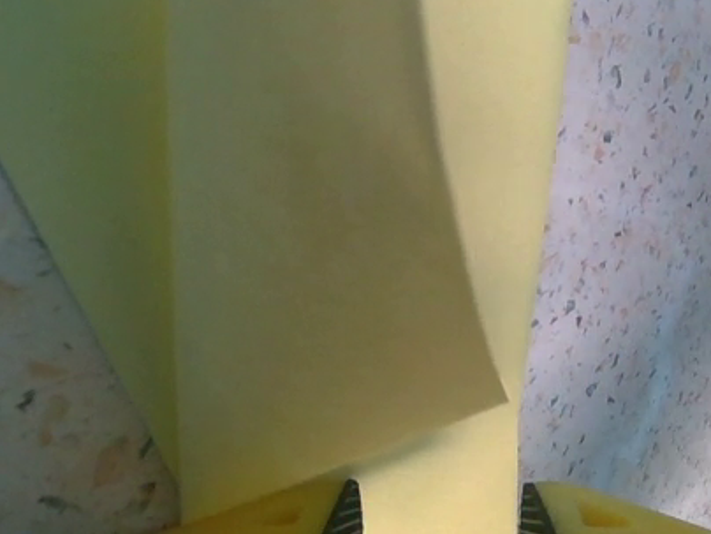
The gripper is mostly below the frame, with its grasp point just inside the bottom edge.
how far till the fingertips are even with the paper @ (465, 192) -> Around 2.2 cm.
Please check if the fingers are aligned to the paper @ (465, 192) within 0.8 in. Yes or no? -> No.
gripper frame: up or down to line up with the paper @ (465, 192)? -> Up.
